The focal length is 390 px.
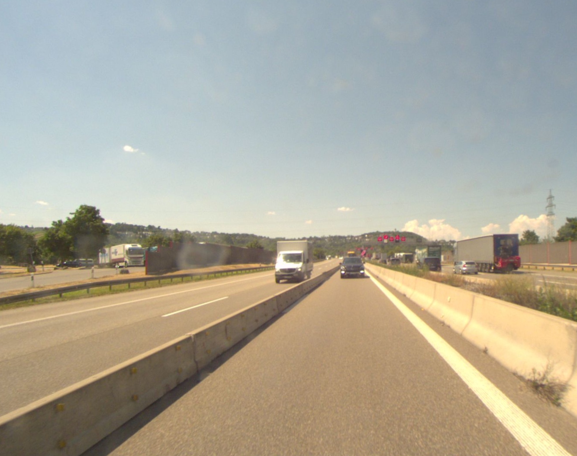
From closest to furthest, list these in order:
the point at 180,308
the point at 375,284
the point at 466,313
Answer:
the point at 466,313 < the point at 180,308 < the point at 375,284

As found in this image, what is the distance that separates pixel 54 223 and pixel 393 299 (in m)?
68.8

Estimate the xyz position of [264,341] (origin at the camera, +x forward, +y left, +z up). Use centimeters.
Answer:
(823, 43, -238)

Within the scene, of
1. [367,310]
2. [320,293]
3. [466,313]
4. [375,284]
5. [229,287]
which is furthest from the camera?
[229,287]

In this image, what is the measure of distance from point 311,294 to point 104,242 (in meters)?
50.8

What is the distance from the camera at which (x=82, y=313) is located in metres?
15.3

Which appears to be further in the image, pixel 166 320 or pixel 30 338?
pixel 166 320

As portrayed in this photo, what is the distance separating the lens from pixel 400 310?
1151 centimetres

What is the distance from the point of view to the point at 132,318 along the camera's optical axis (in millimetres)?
13082

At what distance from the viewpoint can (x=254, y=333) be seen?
345 inches

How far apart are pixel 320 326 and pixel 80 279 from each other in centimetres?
3261

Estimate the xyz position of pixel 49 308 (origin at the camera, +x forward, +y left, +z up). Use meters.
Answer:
(17.87, 9.61, -3.42)

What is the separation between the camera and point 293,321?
1061cm

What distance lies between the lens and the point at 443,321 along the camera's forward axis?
8.41 meters

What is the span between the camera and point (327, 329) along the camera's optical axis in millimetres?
9254

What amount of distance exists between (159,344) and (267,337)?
7.36 ft

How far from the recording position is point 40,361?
7.75 meters

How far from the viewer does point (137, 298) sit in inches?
810

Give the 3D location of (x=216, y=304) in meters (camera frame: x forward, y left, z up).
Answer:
(16.13, 2.70, -3.08)

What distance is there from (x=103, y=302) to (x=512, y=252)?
3444 centimetres

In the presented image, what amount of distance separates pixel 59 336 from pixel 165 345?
11.4 feet

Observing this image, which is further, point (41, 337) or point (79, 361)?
point (41, 337)

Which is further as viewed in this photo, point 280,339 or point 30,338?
point 30,338
